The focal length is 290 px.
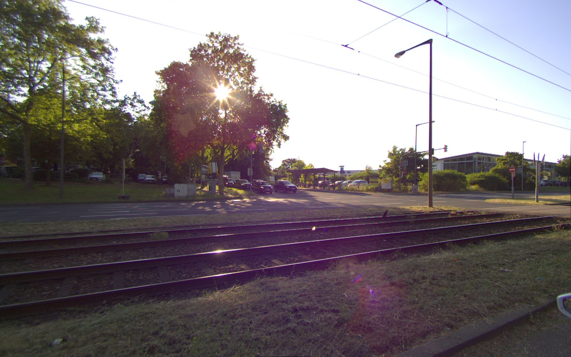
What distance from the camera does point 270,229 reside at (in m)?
8.67

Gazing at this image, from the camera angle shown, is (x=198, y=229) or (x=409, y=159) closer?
(x=198, y=229)

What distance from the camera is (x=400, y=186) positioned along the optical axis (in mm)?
46108

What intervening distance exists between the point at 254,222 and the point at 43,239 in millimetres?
5944

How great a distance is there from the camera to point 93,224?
8855 mm

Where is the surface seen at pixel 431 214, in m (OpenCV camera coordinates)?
(7.07, 1.60, 14.44)

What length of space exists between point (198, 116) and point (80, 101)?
579 inches

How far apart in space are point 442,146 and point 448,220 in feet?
95.9

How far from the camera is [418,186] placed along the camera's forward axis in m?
50.6

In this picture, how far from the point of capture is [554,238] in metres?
7.16

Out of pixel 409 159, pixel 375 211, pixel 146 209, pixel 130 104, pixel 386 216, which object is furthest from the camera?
pixel 409 159

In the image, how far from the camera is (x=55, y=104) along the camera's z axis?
915 inches

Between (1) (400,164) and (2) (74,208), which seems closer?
(2) (74,208)

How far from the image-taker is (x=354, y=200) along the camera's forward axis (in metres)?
22.9

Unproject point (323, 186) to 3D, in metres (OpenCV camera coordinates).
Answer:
(5.94, 1.03, 48.73)

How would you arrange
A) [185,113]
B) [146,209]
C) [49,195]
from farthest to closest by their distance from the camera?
[185,113], [49,195], [146,209]

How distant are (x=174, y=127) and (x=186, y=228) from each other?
1128 inches

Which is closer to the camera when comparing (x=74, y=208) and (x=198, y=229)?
(x=198, y=229)

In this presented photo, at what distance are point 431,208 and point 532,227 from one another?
6.31 metres

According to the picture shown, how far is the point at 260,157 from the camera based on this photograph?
76.4 meters

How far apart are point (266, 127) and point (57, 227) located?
33689 millimetres

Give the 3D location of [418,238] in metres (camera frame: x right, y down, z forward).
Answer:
(3.61, 1.53, 8.10)

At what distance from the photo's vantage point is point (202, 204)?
18678mm
